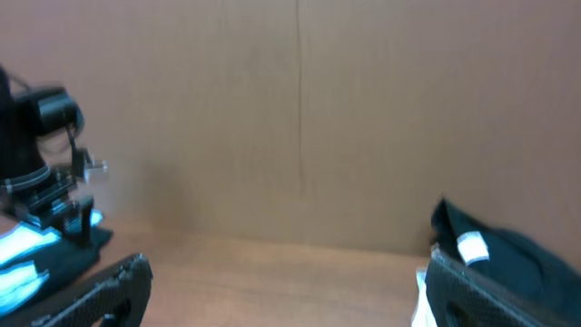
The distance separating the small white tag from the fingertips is 15.2in.
